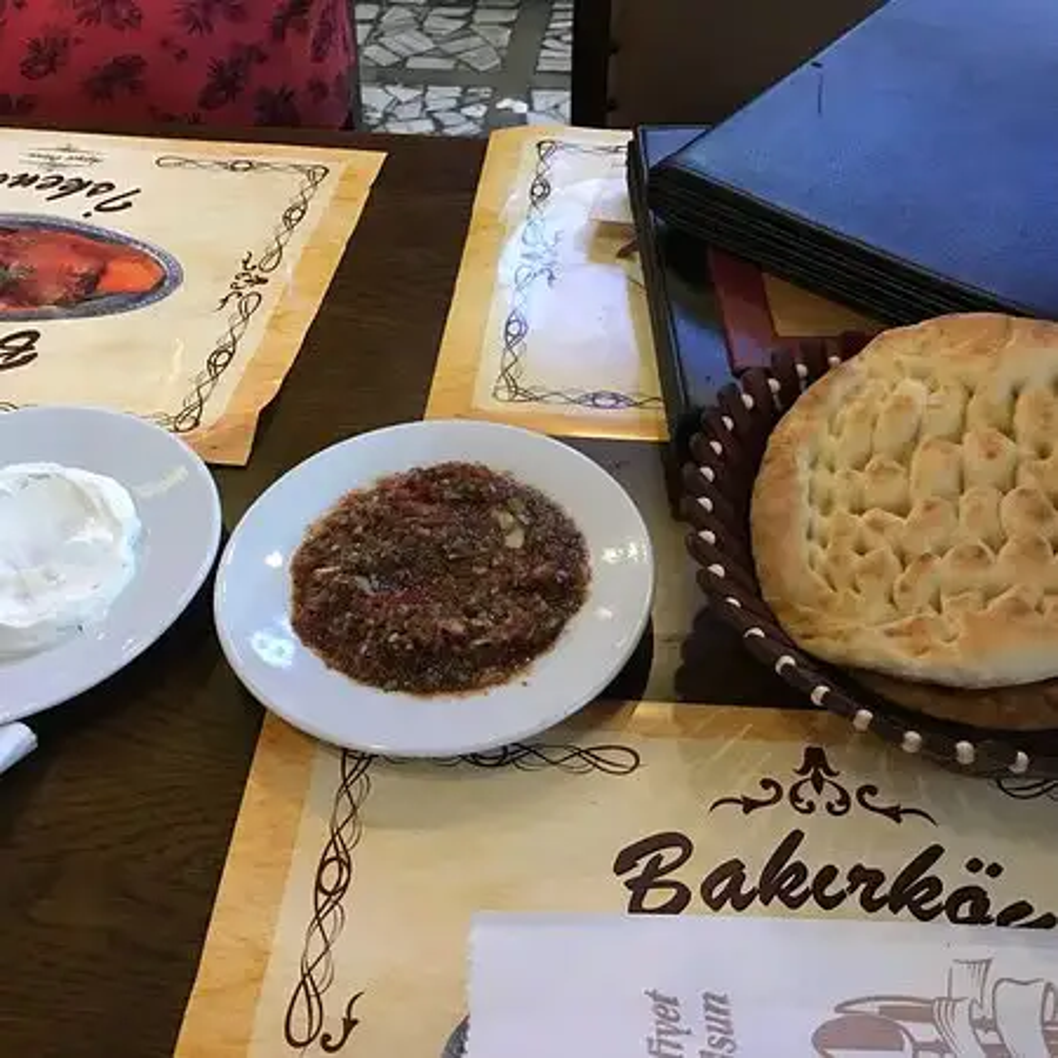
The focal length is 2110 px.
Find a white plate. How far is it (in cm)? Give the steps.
Location: (407, 713)
Endpoints: (219, 624), (652, 567)
Span in pixels = √((652 − 219)² + (624 − 567)²) = 437 px
Physical span ≈ 19.4 cm
Distance = focal length × physical span / span in pixels = 2110 × 19.4 / 437 = 93.7 cm
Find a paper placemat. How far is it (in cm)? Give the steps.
Location: (551, 295)
Endpoints: (548, 128), (553, 431)
Span in pixels = √((553 − 548)² + (431 − 128)²) = 303 px
Physical span ≈ 16.7 cm
Distance = focal length × physical span / span in pixels = 2110 × 16.7 / 303 = 116.3 cm
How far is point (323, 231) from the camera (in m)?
1.21
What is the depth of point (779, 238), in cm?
109.2
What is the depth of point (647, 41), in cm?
144.4
